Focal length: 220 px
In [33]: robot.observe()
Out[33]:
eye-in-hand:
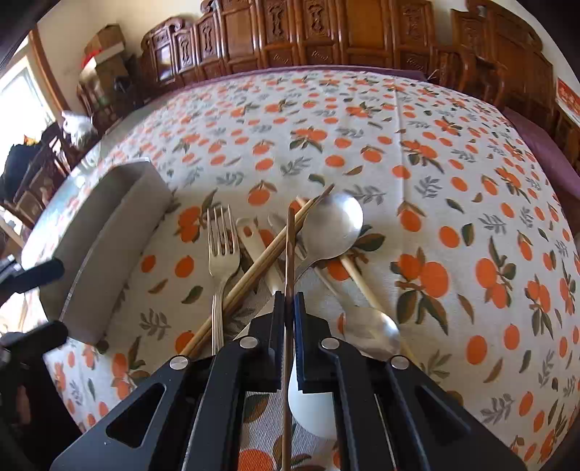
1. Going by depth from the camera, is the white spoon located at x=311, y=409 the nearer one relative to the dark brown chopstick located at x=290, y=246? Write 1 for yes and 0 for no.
1
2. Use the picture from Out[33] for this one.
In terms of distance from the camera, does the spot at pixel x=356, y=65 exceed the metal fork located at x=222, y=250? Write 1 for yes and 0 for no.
1
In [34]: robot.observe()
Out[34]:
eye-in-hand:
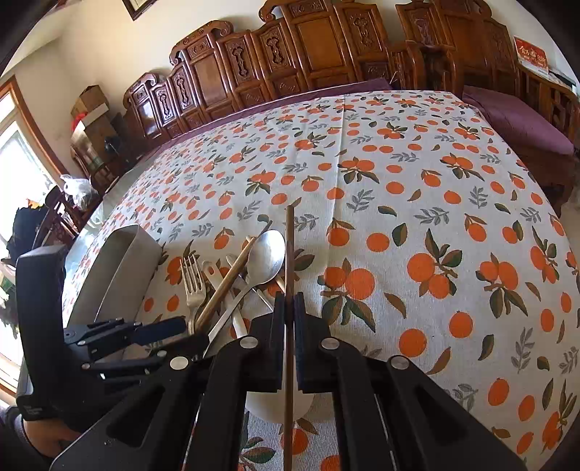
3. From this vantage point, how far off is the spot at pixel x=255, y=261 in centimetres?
approximately 20.4cm
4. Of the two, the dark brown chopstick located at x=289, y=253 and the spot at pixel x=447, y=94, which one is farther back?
the spot at pixel x=447, y=94
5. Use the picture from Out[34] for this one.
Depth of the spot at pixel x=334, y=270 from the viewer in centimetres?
approximately 18.8cm
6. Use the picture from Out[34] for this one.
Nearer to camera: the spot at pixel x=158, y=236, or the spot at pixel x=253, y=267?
the spot at pixel x=253, y=267
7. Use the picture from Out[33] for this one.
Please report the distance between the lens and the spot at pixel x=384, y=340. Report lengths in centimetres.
approximately 11.5cm
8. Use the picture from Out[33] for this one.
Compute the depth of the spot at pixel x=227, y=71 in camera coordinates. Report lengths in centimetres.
approximately 104.5cm
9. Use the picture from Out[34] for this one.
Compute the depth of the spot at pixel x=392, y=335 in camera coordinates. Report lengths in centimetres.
approximately 13.8cm
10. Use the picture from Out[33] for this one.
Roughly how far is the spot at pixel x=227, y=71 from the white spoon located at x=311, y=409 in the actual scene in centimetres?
approximately 156.0cm
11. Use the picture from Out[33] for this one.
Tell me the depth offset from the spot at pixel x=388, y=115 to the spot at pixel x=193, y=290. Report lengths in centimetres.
approximately -10.0cm
